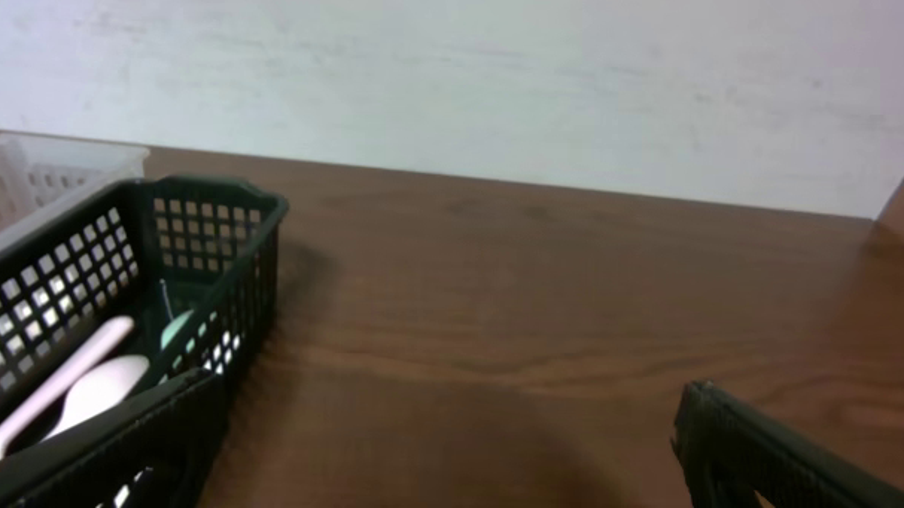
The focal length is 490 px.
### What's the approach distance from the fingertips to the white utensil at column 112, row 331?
7.5 inches.

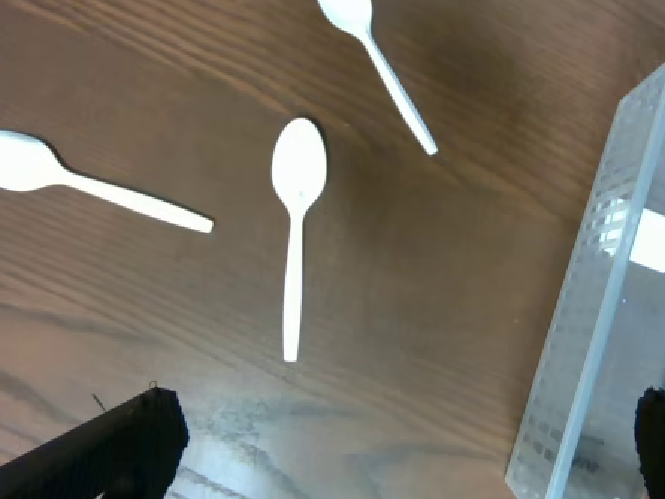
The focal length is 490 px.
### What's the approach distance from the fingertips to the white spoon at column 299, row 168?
10.4 inches.

